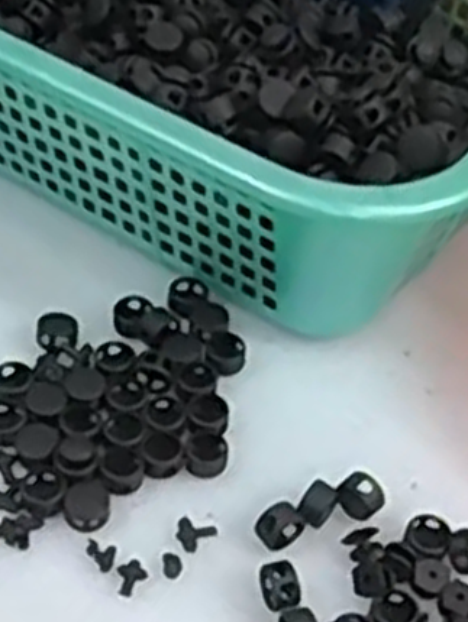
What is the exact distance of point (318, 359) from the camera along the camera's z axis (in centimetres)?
48.1

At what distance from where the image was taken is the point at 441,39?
571 millimetres

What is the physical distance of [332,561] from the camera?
1.332 feet

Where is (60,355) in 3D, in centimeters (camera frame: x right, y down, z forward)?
(-7.2, 1.9, 46.9)

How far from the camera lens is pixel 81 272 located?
0.496 meters

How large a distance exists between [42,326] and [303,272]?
4.36 inches

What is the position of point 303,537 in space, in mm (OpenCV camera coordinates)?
(26, 84, 414)

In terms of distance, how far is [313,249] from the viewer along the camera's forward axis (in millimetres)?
447

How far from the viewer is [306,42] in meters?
0.536

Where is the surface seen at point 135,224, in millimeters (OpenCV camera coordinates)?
(-43, -37, 500)

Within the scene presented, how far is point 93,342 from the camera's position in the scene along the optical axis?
0.471 m

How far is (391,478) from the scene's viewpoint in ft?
1.445

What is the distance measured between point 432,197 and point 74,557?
0.595 ft

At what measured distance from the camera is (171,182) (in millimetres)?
458

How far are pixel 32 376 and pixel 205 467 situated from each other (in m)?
0.082
